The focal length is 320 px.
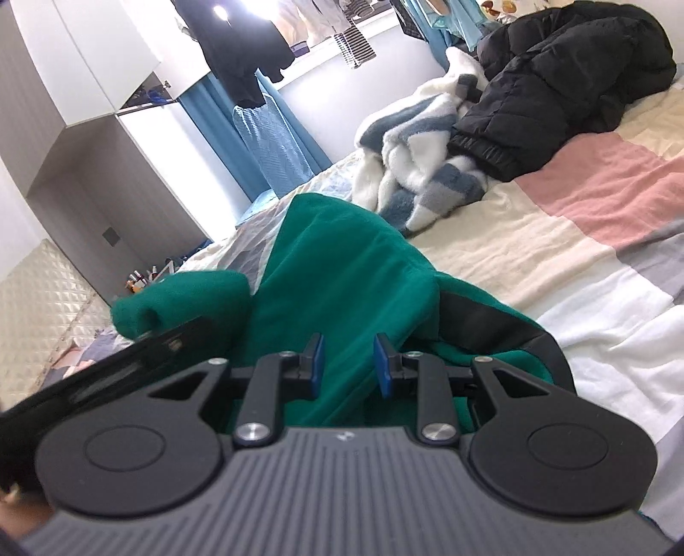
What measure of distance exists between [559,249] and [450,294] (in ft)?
0.398

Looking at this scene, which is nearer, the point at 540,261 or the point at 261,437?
the point at 261,437

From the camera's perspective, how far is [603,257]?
193mm

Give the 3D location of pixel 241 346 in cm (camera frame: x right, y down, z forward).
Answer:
(-8.5, 6.6, 24.0)

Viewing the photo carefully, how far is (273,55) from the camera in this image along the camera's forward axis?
3.576ft

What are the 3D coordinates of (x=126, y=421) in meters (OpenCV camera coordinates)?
(-0.048, 0.034, 0.050)

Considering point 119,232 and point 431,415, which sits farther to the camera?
point 119,232

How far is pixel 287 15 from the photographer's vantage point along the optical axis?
1141 millimetres

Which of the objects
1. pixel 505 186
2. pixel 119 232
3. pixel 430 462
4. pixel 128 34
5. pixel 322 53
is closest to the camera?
pixel 430 462

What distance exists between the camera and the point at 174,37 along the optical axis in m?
1.402

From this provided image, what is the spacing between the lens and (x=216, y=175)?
1.795 m

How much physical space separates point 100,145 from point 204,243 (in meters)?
0.756

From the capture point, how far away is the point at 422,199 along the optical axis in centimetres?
35.7

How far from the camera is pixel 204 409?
0.064m

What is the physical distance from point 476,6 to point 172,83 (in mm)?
1815

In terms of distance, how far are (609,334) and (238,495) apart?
22.4 cm

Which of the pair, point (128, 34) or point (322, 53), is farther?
point (322, 53)

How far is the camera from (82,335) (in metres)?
0.893

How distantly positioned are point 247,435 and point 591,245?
0.275 metres

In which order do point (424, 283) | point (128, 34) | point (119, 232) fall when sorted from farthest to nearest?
1. point (119, 232)
2. point (128, 34)
3. point (424, 283)

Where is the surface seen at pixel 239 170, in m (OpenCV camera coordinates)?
(-0.730, -0.643, 1.995)

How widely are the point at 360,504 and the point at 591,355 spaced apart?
19.9 cm

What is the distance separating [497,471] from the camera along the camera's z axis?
42 mm
